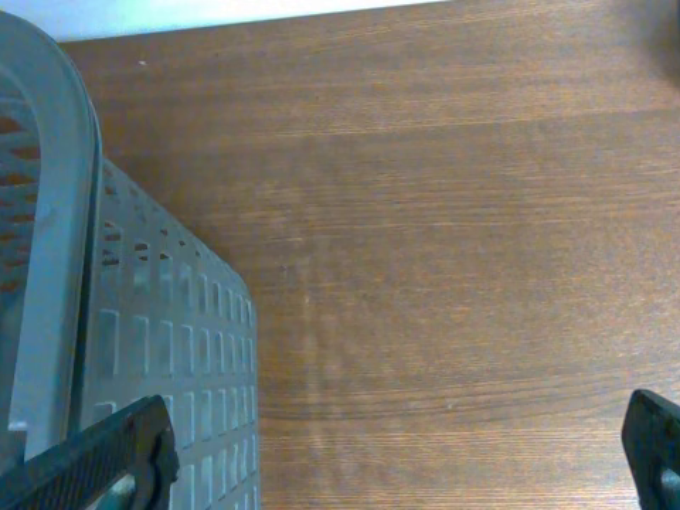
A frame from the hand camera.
How far ahead of the fingertips is the grey perforated basket at x=31, y=284, measured along the gripper's pointing direction? Use inches. Tell me briefly. Answer: Approximately 2.0 inches.
How much do the fingers need to go left or right to get in line with the grey perforated basket at x=31, y=284? Use inches. Tell me briefly. Answer: Maybe 4.5 inches to the left.
Using the camera on my hand, how far up or down is the grey perforated basket at x=31, y=284 from where I point? Use inches. Tell me briefly. Answer: 0.1 inches up in the wrist view.
